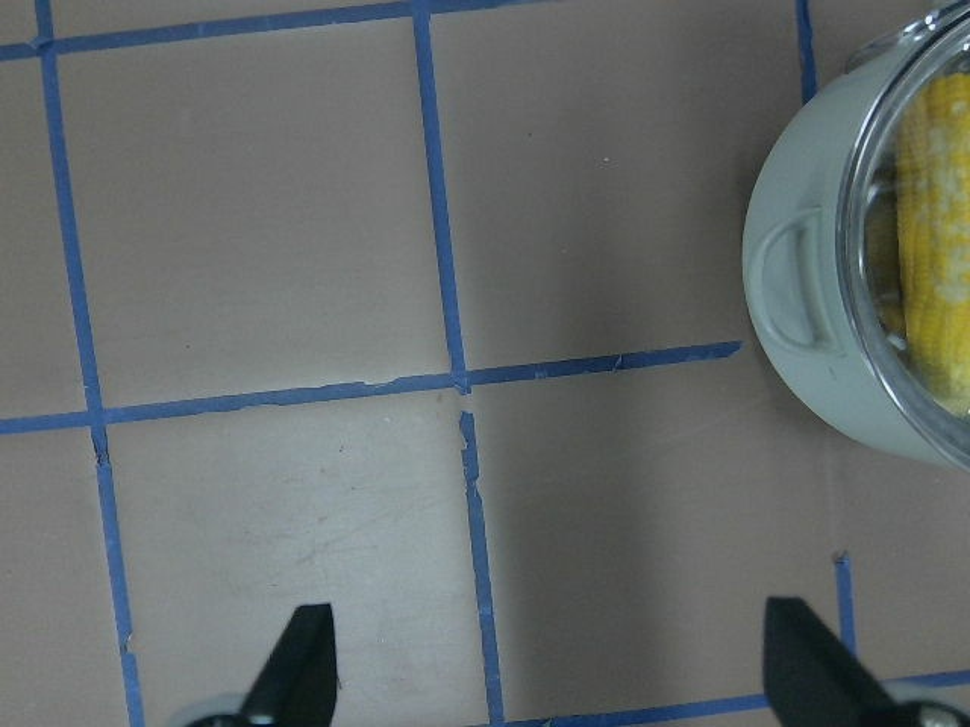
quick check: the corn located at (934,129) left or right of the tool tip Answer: right
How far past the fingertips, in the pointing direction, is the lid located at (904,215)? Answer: 238 mm
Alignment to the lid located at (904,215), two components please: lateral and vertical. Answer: 216 mm right, 116 mm up
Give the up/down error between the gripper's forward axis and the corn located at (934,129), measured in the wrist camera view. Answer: 159 mm up
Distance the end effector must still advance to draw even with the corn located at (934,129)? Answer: 221 mm
